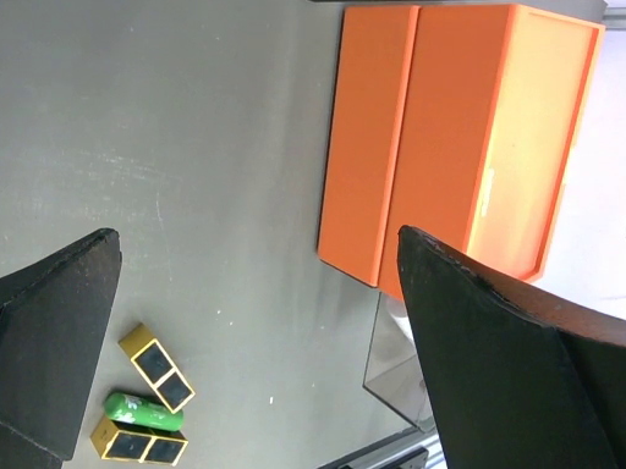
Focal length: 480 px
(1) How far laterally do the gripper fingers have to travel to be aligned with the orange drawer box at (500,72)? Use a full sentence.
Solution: In the left-right direction, the orange drawer box at (500,72) is displaced from the claw by 6.2 inches to the right.
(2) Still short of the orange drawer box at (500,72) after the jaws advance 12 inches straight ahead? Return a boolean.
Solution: false
